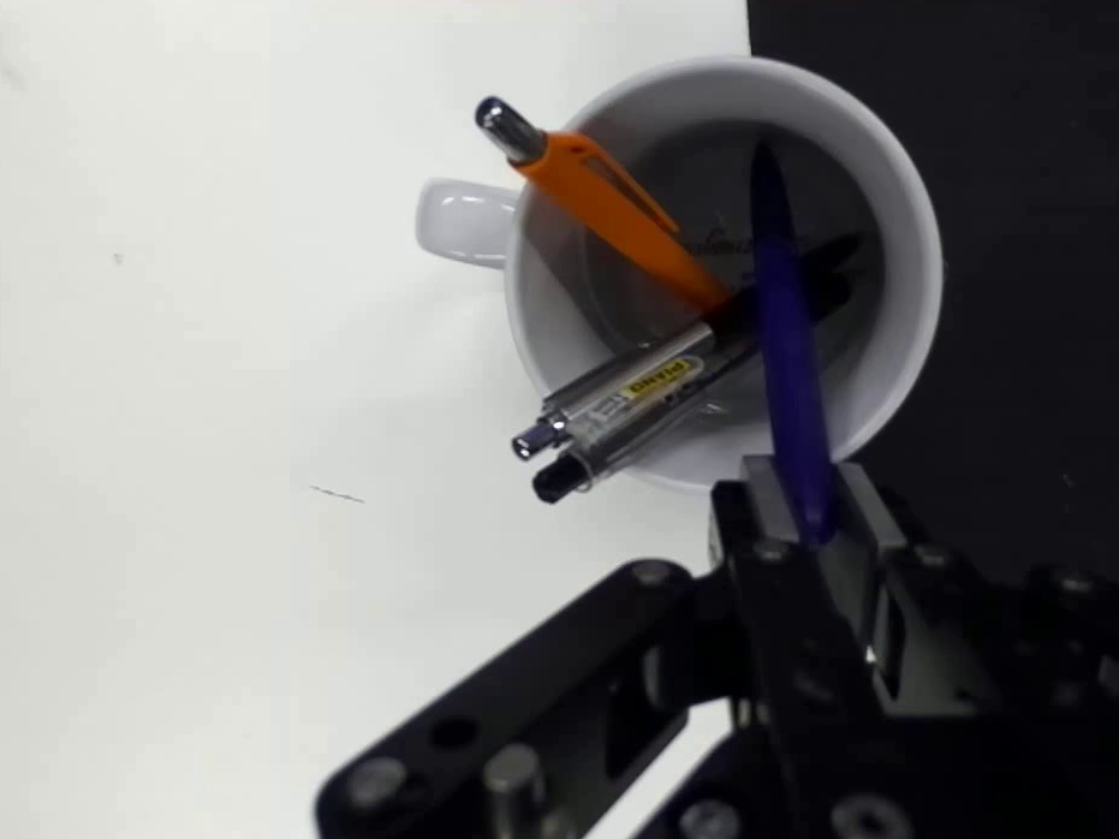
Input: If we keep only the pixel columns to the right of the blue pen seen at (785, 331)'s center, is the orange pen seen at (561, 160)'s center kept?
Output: No.
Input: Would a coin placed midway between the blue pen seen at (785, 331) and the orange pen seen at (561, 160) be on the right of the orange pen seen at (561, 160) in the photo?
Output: Yes.
